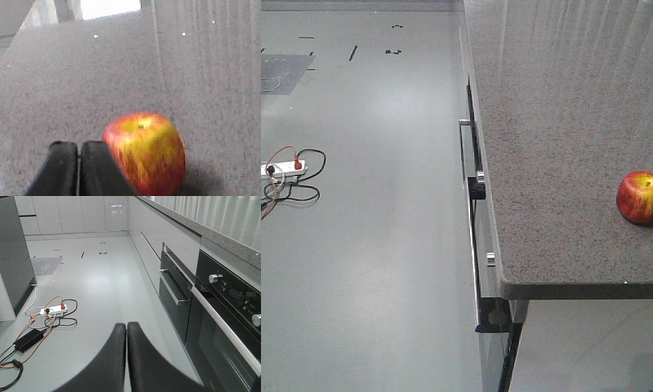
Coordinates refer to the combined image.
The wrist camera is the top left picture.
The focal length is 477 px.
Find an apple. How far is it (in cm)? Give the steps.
Pixel: (146, 155)
Endpoints: (127, 114), (175, 192)
Size in pixels = sqrt((175 - 127)^2 + (192 - 114)^2) = 92 px
True size ≈ 7.9 cm
Distance from the camera = focal length * true size / size in pixels = 477 * 7.9 / 92 = 41.0 cm
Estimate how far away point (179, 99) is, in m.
0.61
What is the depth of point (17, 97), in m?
0.71
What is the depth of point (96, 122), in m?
0.59
